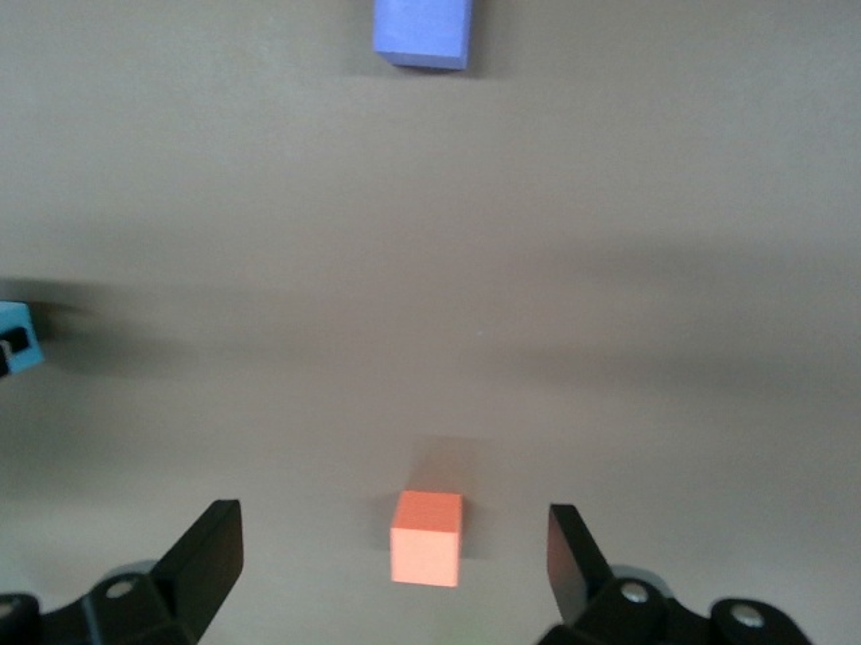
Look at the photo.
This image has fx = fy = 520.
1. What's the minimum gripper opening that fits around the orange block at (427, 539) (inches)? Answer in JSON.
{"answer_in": 2.7}
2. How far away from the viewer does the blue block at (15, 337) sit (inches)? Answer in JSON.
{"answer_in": 18.7}
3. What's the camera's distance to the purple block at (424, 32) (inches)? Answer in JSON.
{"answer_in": 13.4}
